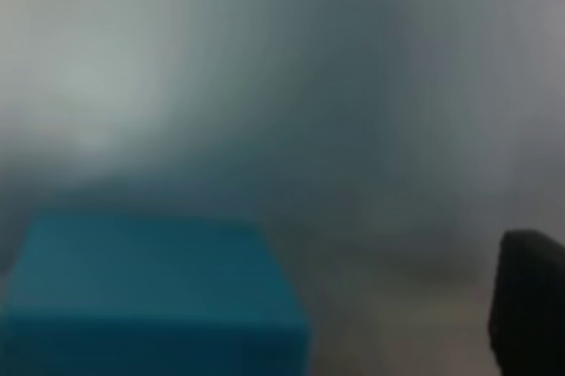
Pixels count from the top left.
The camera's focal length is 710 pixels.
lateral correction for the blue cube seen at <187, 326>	Left by 0.7 cm.
